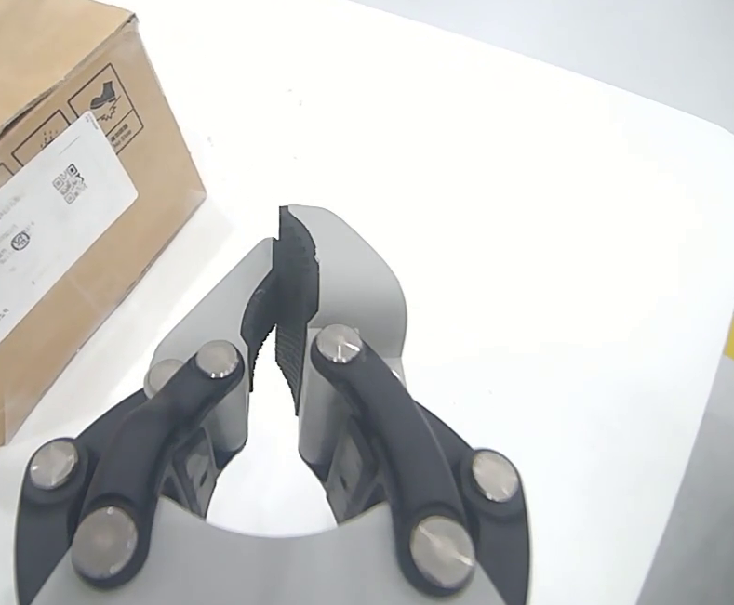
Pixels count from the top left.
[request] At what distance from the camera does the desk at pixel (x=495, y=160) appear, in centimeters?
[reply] Roughly 37.8 centimeters from the viewpoint.
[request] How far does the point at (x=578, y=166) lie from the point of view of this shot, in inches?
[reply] The depth is 14.9 inches.
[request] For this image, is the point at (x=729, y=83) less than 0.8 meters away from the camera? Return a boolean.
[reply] False
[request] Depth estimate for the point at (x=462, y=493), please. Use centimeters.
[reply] The depth is 7.6 centimeters.
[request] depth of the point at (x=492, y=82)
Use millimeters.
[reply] That's 410 millimeters.
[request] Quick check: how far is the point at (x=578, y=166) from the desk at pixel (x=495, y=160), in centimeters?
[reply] About 6.5 centimeters, straight-line.
